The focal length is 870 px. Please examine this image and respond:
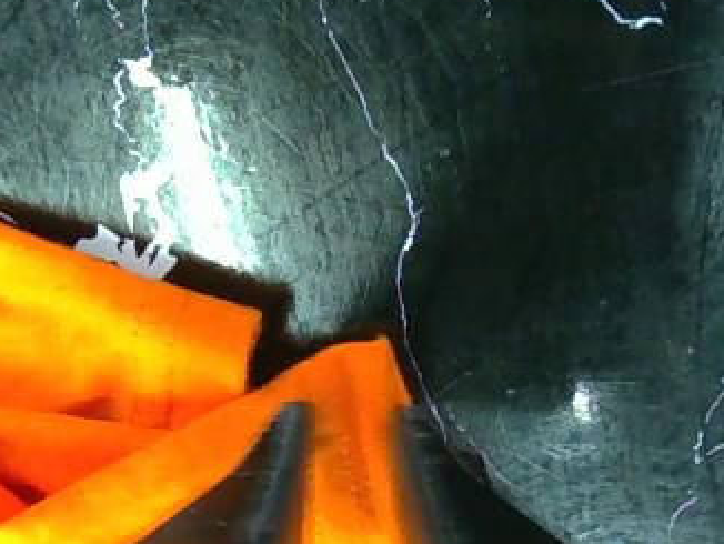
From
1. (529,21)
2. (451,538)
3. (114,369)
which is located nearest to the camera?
(451,538)

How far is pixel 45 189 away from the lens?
15.7cm

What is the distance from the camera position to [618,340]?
0.148m

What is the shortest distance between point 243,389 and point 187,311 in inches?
0.67

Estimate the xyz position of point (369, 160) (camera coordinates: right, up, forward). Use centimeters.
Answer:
(0.1, 1.8, 14.5)

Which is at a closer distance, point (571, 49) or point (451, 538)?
point (451, 538)

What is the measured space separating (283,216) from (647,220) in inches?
2.38

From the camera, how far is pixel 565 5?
5.20 inches

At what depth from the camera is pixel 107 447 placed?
0.513 feet

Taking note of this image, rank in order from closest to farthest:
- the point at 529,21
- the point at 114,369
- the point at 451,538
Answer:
the point at 451,538 → the point at 529,21 → the point at 114,369

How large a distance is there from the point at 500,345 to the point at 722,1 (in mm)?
64

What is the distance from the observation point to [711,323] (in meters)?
0.145

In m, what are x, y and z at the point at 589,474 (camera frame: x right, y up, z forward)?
(0.042, -0.037, 0.158)

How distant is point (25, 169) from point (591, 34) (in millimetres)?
99

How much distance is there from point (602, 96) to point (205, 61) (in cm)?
6.4

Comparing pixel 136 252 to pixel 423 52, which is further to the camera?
pixel 136 252

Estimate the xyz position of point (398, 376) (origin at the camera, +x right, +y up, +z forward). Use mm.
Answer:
(7, -19, 156)

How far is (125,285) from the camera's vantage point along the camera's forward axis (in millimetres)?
155

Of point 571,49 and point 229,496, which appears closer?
point 229,496

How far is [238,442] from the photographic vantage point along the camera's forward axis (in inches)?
5.83

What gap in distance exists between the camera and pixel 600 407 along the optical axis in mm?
153

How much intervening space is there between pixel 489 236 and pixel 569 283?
0.016 m

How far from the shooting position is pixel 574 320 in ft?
0.487
